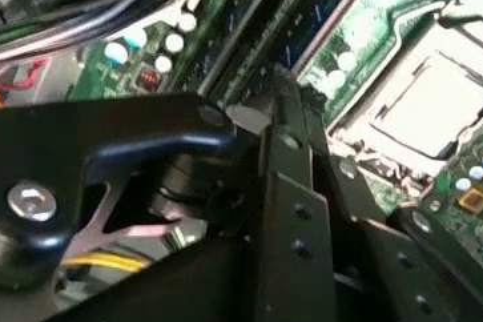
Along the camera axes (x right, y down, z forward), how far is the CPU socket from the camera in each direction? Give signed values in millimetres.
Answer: 72, -21, 188
